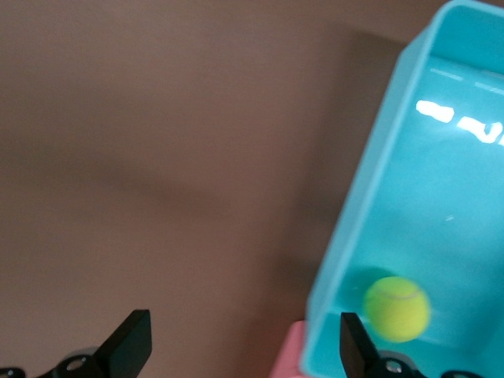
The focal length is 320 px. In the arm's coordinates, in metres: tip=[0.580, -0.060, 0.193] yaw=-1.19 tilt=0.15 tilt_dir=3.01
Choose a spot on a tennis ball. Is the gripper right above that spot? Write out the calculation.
Tennis ball: pixel (396, 304)
Where the gripper would land: (270, 214)
Offset right in the picture ≈ 0.126 m
Offset up in the picture ≈ -0.080 m
Picture right, in the arm's axes = (cos(yaw), sin(yaw)) = (cos(-1.19), sin(-1.19)) = (0.372, -0.928)
Picture up, in the arm's axes = (-sin(yaw), cos(yaw)) = (0.928, 0.372)
Move = offset right × picture right + offset up × picture up = 0.126 × (0.372, -0.928) + (-0.080) × (0.928, 0.372) = (-0.027, -0.147) m
Goal = tip + move = (0.580, -0.060) + (-0.027, -0.147) = (0.553, -0.207) m
Distance to move = √((-0.027)² + (-0.147)²) = 0.149 m
Lined up (within 0.02 m)? 0.149 ≥ 0.02, so no
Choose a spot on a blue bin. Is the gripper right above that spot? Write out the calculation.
Blue bin: pixel (439, 211)
Where the gripper would land: (270, 214)
Offset right in the picture ≈ 0.178 m
Offset up in the picture ≈ 0.004 m
Picture right, in the arm's axes = (cos(yaw), sin(yaw)) = (cos(-1.19), sin(-1.19)) = (0.372, -0.928)
Picture up, in the arm's axes = (-sin(yaw), cos(yaw)) = (0.928, 0.372)
Move = offset right × picture right + offset up × picture up = 0.178 × (0.372, -0.928) + 0.004 × (0.928, 0.372) = (0.070, -0.164) m
Goal = tip + move = (0.580, -0.060) + (0.070, -0.164) = (0.650, -0.224) m
Distance to move = √(0.070² + (-0.164)²) = 0.178 m
Lined up (within 0.02 m)? 0.178 ≥ 0.02, so no
